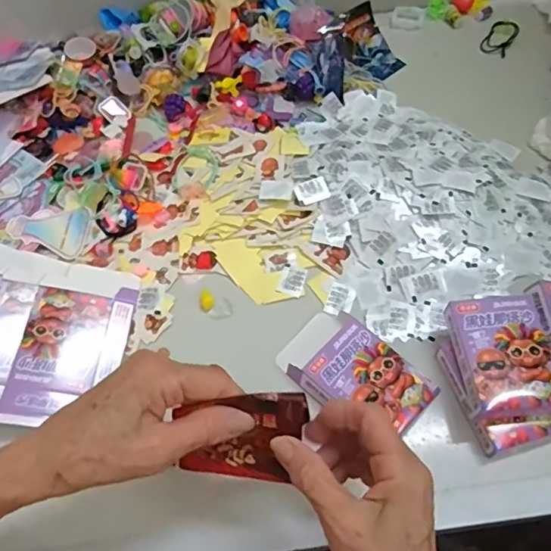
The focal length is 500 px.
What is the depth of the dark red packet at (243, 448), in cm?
30.4
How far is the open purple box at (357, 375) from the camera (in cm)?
40.7
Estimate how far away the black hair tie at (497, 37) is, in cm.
63.5
